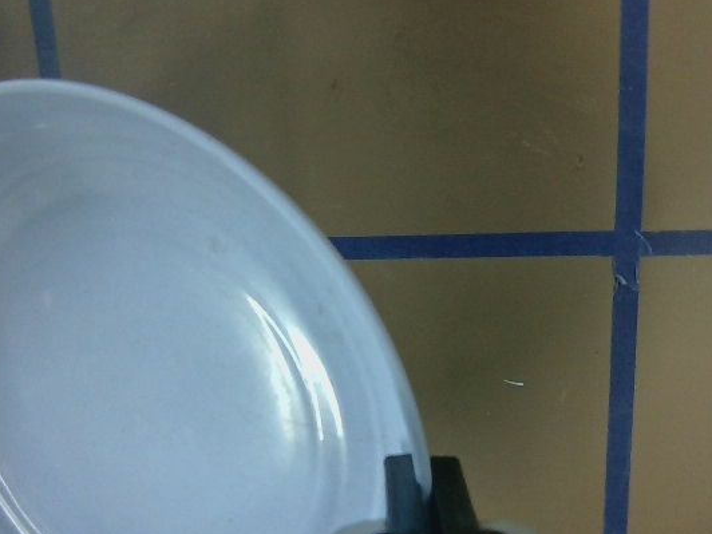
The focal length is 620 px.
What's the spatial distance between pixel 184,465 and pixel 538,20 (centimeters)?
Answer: 19.9 centimeters or so.
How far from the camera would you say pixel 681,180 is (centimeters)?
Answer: About 23.3 centimeters.
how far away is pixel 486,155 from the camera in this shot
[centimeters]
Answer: Maybe 24.5 centimeters.
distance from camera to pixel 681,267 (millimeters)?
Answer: About 239 millimeters from the camera.
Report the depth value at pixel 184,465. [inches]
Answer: It's roughly 7.6 inches from the lens.
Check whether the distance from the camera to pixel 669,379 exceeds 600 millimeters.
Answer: no
